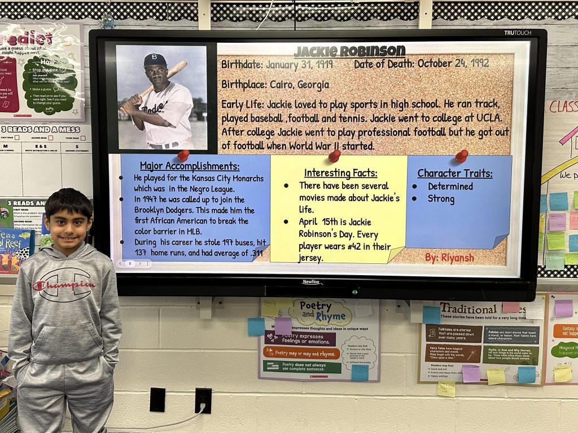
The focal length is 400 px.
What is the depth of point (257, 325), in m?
1.718
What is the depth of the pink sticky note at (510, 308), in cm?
168.0
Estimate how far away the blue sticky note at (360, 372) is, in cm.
172.8
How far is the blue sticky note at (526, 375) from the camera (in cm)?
170.5
